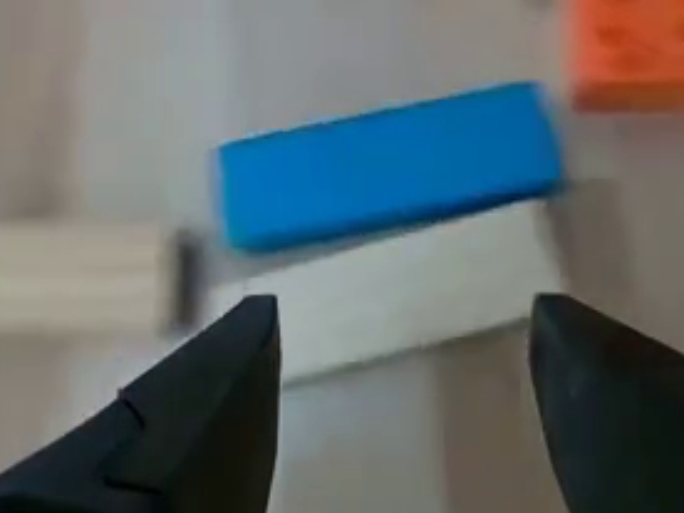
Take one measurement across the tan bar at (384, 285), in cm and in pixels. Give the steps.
Physical size ~ 2.3 cm
Edges: (374, 245), (402, 350)
Size in pixels = sqrt((402 - 374)**2 + (350 - 245)**2) = 109 px
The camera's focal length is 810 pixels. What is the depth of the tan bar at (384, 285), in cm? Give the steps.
Depth = focal length * physical size / size in pixels = 810 * 2.3 / 109 = 17.1 cm
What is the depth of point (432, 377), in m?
0.18
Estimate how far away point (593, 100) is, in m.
0.18
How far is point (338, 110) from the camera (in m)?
0.20
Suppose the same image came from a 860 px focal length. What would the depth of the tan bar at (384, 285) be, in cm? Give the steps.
Depth = focal length * physical size / size in pixels = 860 * 2.3 / 109 = 18.1 cm
